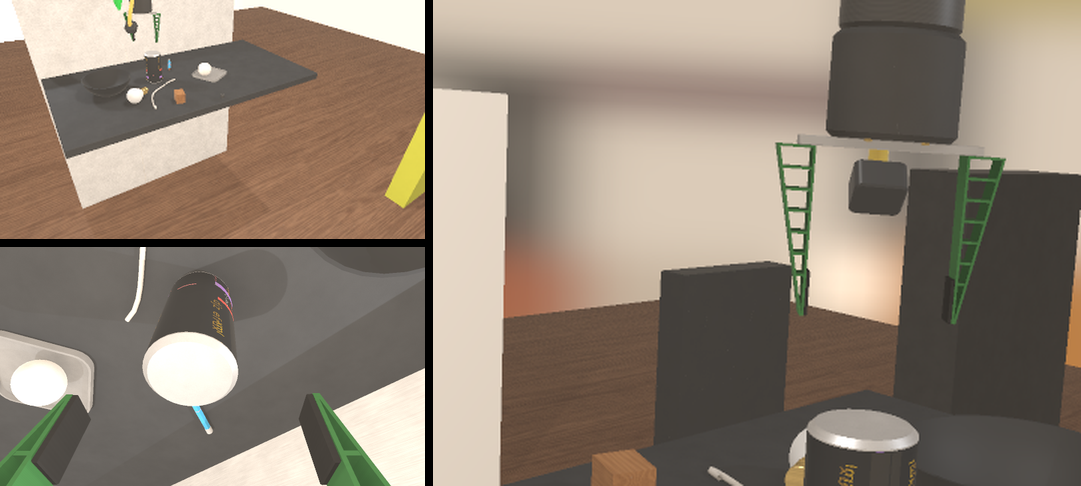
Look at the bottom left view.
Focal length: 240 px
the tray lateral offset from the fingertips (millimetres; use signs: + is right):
-191
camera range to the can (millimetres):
146
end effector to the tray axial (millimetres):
179
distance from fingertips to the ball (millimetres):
258
